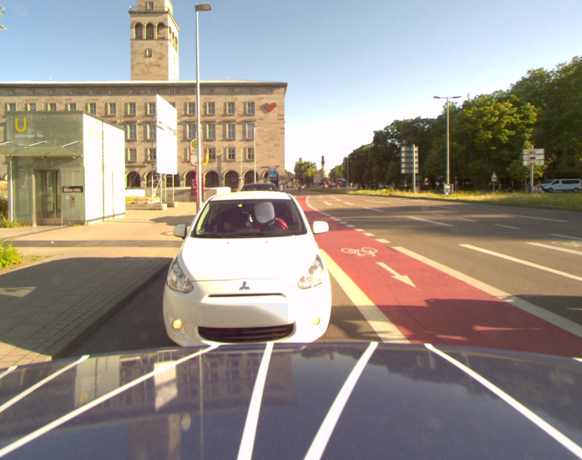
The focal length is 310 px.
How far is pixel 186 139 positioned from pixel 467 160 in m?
53.0

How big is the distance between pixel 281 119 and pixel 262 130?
4.01 meters

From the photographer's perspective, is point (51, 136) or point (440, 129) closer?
point (51, 136)

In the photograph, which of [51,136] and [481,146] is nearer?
[51,136]

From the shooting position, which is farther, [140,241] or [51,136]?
[51,136]

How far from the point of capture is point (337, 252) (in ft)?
25.0

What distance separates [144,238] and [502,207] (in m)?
18.4

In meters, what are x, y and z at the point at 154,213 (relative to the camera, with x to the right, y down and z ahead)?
(-7.79, -0.96, 16.95)

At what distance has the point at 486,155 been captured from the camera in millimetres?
58949

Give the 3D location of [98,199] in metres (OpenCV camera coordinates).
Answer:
(-7.71, -1.21, 11.72)

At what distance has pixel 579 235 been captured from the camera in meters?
9.34

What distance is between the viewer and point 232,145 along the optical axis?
2115 inches

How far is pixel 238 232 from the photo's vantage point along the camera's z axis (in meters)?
4.79

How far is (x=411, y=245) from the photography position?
27.7 feet

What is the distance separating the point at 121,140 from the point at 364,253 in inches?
483

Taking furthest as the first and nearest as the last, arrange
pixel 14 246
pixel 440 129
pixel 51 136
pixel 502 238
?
pixel 440 129, pixel 51 136, pixel 502 238, pixel 14 246

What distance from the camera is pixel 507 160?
195 ft

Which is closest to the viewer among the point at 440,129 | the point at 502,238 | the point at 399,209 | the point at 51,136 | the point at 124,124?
the point at 502,238

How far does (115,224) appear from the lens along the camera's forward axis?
12.3 metres

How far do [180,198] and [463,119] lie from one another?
172 feet

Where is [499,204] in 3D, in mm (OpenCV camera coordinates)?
(11726, -1546, 18265)

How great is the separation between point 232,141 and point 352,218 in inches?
1739

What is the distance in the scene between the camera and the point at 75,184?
10.6m
